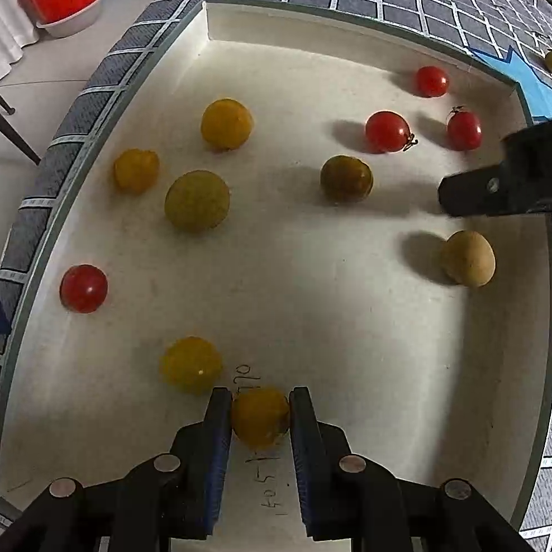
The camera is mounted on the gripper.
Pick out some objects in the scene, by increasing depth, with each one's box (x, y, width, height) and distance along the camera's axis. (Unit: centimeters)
- tan round fruit: [231, 387, 58, 63]; 11.0 cm
- tan round fruit: [441, 231, 55, 57]; 12.4 cm
- red cherry tomato: [60, 264, 48, 49]; 12.5 cm
- tan round fruit: [164, 170, 66, 62]; 12.6 cm
- tan round fruit: [320, 155, 54, 47]; 13.1 cm
- tan round fruit: [113, 149, 47, 46]; 13.7 cm
- tan round fruit: [201, 98, 53, 52]; 13.7 cm
- red cherry tomato: [365, 111, 52, 41]; 14.0 cm
- red cherry tomato: [447, 107, 35, 44]; 14.3 cm
- red cherry tomato: [416, 65, 33, 32]; 15.5 cm

